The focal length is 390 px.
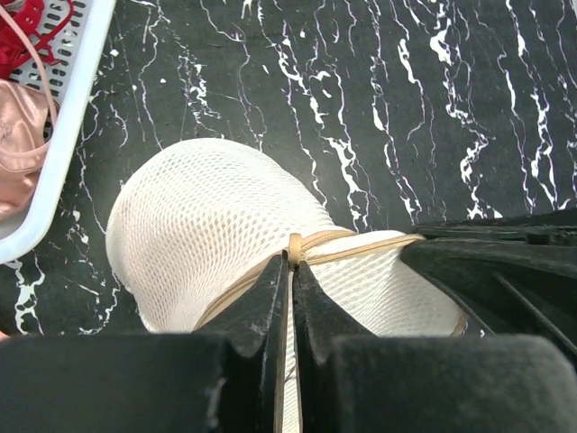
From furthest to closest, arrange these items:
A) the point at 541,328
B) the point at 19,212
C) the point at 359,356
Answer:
the point at 19,212, the point at 541,328, the point at 359,356

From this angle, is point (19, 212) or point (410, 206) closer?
point (19, 212)

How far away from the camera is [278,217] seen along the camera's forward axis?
0.183 m

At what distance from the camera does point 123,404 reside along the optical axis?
30 mm

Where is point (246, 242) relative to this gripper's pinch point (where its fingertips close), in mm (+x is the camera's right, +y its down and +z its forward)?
(-20, -8, 30)

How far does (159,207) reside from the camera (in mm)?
210

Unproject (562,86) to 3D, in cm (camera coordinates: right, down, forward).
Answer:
(36.5, -17.4, 50.9)

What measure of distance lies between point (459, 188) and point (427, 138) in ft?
0.227

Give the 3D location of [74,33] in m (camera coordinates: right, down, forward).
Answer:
(-0.187, -0.160, 0.342)

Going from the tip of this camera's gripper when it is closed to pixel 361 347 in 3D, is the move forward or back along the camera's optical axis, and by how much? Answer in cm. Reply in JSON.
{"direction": "back", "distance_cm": 11.5}

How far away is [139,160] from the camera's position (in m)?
0.359

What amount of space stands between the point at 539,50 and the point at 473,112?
0.146 m

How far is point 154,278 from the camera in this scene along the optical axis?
0.210 m

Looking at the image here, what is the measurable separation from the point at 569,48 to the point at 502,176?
0.220m

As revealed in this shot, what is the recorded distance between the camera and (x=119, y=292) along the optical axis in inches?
13.59

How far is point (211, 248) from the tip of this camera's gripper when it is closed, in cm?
5.4

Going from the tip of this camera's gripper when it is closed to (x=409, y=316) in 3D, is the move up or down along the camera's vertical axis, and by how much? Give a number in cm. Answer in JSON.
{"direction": "down", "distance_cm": 2.8}

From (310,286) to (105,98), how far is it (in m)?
0.323

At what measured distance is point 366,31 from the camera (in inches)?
17.13

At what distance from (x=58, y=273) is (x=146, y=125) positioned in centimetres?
15.1

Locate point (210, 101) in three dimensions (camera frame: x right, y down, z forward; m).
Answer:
(-0.076, -0.112, 0.381)

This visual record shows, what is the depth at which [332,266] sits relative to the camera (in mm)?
160

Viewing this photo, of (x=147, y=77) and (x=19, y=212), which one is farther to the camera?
(x=147, y=77)

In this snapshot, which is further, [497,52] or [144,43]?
[497,52]

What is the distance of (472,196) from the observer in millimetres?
455

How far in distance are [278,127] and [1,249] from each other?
0.837 ft

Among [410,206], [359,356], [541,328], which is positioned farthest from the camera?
[410,206]
